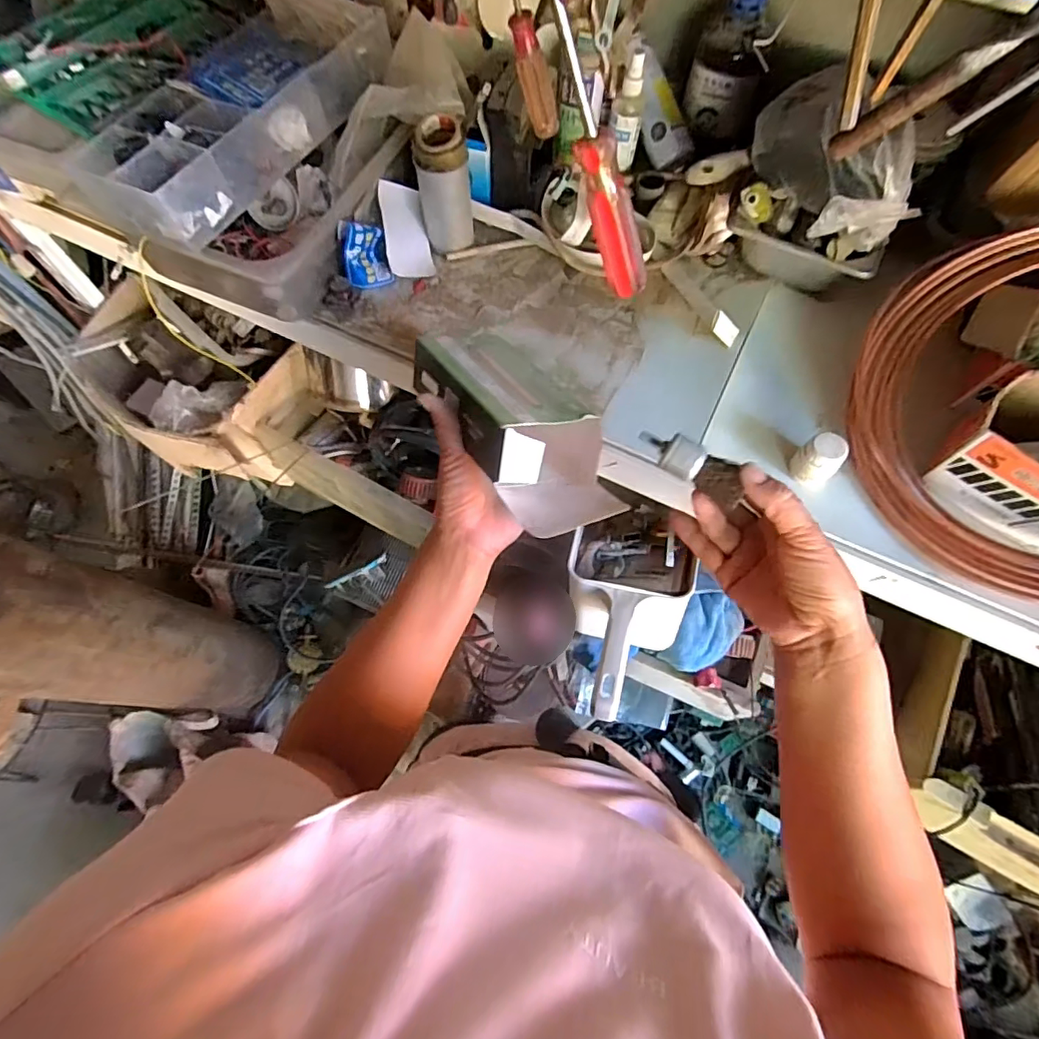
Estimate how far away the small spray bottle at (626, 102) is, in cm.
63.7
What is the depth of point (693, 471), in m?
0.354
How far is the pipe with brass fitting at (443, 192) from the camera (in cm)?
60.3
